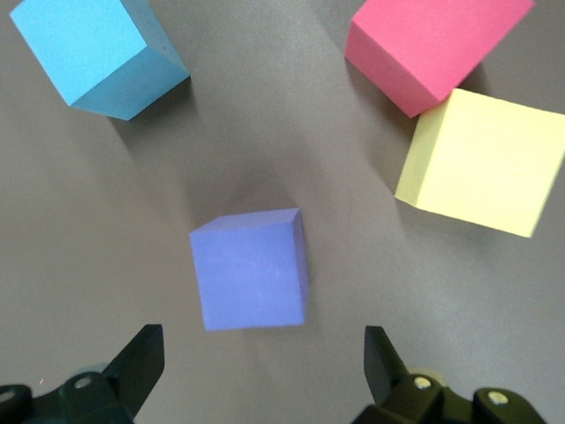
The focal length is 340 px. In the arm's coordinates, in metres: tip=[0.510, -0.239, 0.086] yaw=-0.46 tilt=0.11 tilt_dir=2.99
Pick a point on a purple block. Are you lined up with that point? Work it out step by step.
Purple block: pixel (252, 269)
Where the gripper would land: (273, 316)
Error right in the picture: about -0.012 m
Error up in the picture: about 0.028 m
Picture right, in the arm's axes = (cos(yaw), sin(yaw)) = (cos(-0.46), sin(-0.46)) = (0.896, -0.444)
Picture up, in the arm's axes = (-sin(yaw), cos(yaw)) = (0.444, 0.896)
Move = error right * picture right + error up * picture up = -0.012 * (0.896, -0.444) + 0.028 * (0.444, 0.896) = (0.002, 0.030) m
Target = tip + move = (0.510, -0.239) + (0.002, 0.030) = (0.512, -0.209) m
Distance to move = sqrt(0.002^2 + 0.030^2) = 0.030 m
Lined up (within 0.02 m)? 0.030 >= 0.02, so no
